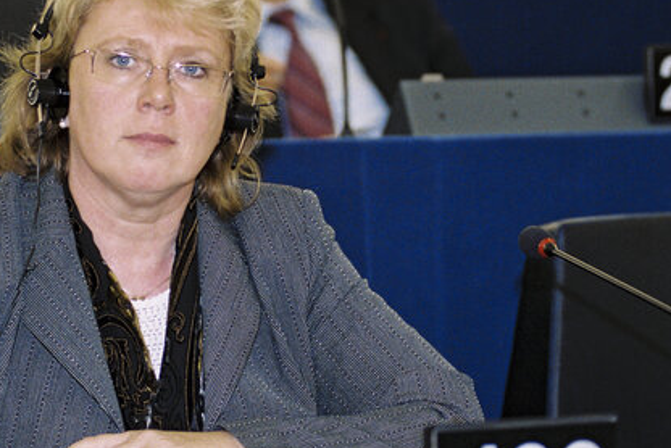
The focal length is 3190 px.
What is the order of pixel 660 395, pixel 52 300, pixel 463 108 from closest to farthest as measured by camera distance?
pixel 52 300 → pixel 660 395 → pixel 463 108

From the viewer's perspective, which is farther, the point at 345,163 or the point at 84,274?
the point at 345,163

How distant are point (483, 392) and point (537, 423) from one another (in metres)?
2.56

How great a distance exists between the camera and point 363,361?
3.59 m

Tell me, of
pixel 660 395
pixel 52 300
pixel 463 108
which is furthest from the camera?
pixel 463 108

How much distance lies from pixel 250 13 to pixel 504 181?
4.39ft

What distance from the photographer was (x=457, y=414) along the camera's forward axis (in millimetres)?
3481

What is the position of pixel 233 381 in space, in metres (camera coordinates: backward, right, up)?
(-3.49, -0.11, -0.17)

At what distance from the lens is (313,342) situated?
145 inches

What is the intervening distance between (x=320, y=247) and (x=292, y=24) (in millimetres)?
3139

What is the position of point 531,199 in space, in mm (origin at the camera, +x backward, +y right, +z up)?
(-4948, 304, 39)

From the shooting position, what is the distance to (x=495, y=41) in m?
7.87

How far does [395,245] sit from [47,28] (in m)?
1.30

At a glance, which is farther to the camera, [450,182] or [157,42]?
[450,182]

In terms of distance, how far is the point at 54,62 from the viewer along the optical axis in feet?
11.9

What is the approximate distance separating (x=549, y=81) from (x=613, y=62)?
8.36 feet

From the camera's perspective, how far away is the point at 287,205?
379cm

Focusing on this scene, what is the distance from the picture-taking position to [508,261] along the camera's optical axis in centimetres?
492

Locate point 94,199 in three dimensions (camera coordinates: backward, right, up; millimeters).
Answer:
(-3616, -274, 28)

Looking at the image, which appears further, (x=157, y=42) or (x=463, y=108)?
(x=463, y=108)

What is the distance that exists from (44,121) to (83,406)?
1.27 feet

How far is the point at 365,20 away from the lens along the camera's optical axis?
6.97 m

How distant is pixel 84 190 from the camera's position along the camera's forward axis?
3.62m
